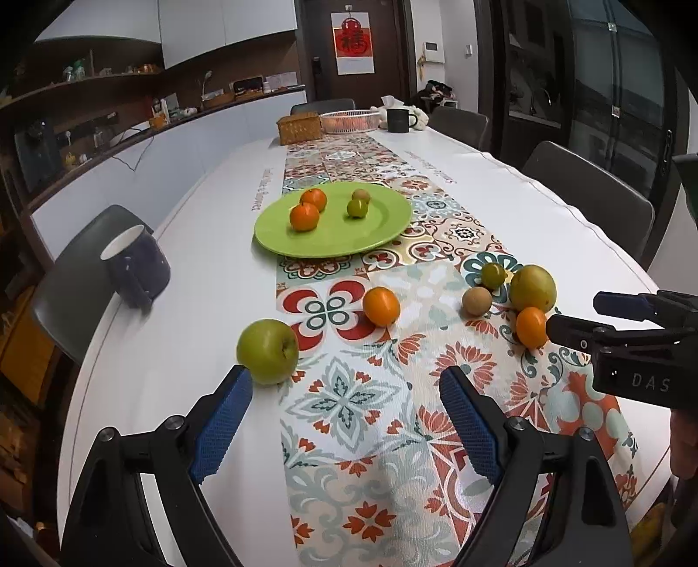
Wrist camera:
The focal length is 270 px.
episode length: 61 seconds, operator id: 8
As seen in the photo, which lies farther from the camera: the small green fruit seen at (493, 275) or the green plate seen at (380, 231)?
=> green plate
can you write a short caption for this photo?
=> a gripper reaches over a long dining table set with fruit and a patterned runner.
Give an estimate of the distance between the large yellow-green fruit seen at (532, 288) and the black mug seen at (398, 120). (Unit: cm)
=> 91.1
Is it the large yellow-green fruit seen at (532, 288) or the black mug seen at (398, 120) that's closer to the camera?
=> large yellow-green fruit
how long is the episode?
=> 61 seconds
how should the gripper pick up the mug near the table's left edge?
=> grip it gently by the handle or around the body and keep it upright in case there's something in it.
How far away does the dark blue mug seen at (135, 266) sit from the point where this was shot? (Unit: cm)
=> 25.6
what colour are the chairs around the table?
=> the chairs are dark grey.
